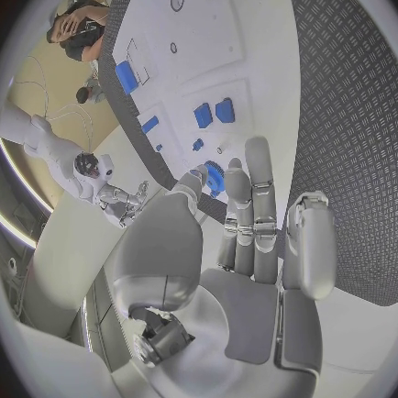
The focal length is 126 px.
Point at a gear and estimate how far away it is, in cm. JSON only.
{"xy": [214, 179], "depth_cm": 22.5}
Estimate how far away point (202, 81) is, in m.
0.127
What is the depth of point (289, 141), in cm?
11.3
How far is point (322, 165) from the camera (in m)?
0.105
